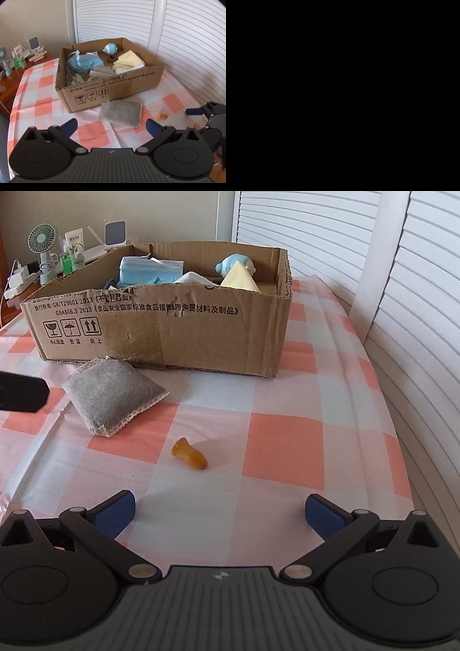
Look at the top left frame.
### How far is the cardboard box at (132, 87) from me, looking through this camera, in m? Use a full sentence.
The camera sees the cardboard box at (132, 87) at a depth of 0.243 meters.

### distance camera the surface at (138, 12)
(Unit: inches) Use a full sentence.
The camera is separated from the surface at (138, 12) by 15.3 inches.

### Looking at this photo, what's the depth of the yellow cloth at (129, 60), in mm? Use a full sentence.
The estimated depth of the yellow cloth at (129, 60) from the camera is 305 millimeters.

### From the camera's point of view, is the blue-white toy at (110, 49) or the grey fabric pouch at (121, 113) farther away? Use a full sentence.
Between the blue-white toy at (110, 49) and the grey fabric pouch at (121, 113), the one that lies farther from the camera is the blue-white toy.

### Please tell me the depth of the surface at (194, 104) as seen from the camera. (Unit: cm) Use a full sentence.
The surface at (194, 104) lies at roughly 24.5 centimeters from the camera.

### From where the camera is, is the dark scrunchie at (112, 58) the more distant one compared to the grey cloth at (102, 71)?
yes

